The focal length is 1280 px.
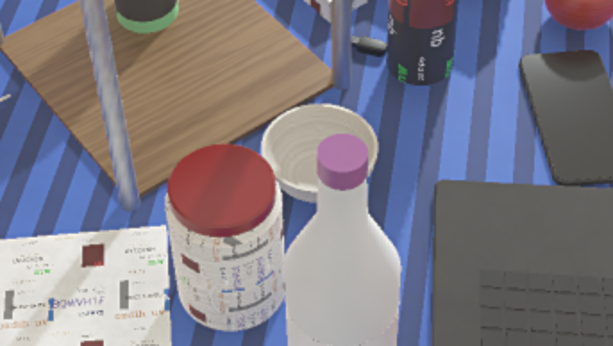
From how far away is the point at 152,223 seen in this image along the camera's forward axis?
1.11 meters

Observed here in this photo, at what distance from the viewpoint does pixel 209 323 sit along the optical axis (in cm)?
102.6

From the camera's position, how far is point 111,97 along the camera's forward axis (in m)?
1.00

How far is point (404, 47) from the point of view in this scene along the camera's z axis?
3.820 ft

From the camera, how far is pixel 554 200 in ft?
3.61

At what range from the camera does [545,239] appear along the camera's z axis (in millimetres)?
1075
